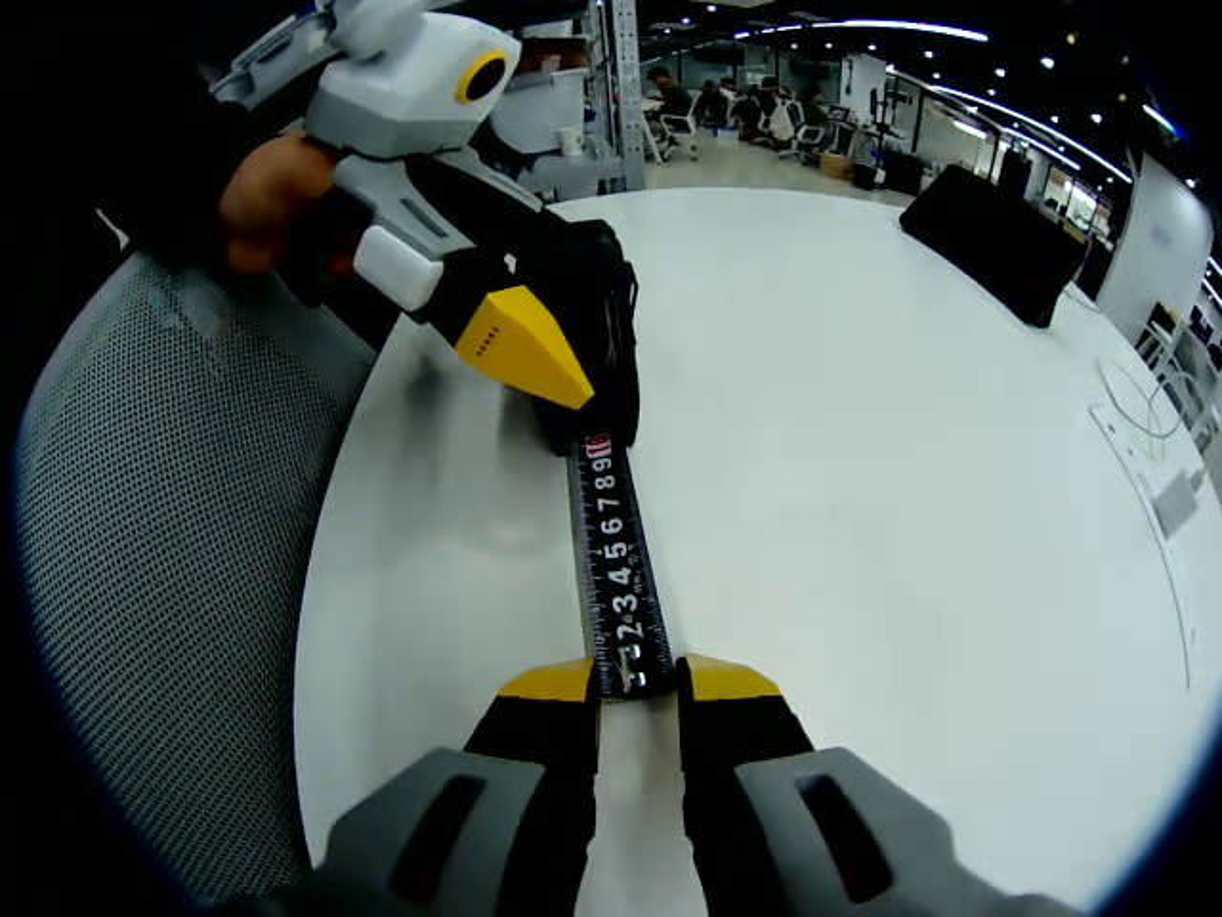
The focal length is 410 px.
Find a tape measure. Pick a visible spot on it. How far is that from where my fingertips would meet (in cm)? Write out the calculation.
Where the fingertips would meet: at (639, 656), depth ≈ 12.5 cm
Tape measure: at (617, 587), depth ≈ 13.0 cm
Forward = object depth - fingertip depth = 13.0 - 12.5 = 0.5 cm
Right of the fingertips ≈ -0.7 cm
Down from the fingertips ≈ -2.3 cm
Total distance = sqrt(forward^2 + right^2 + down^2) = sqrt(0.5^2 + (-0.7)^2 + (-2.3)^2) = 2.5 cm
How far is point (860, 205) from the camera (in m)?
0.408
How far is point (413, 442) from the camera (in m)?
0.194
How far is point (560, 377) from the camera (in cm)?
13.5
